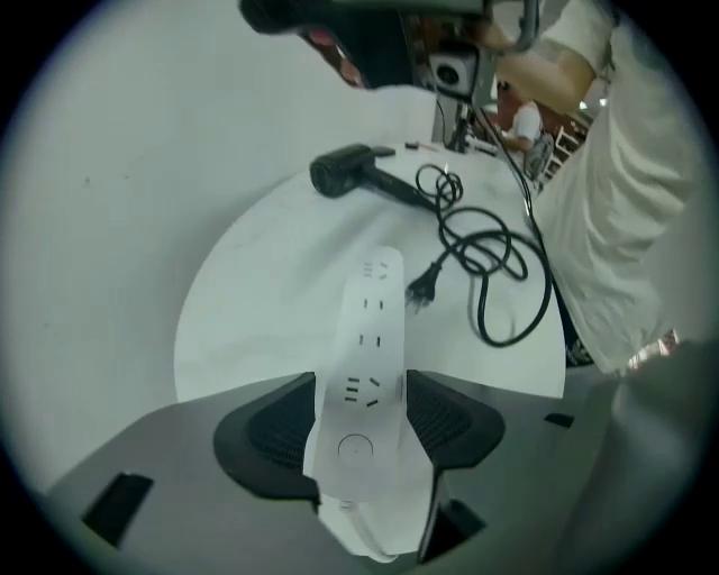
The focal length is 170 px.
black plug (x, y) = <421, 289>
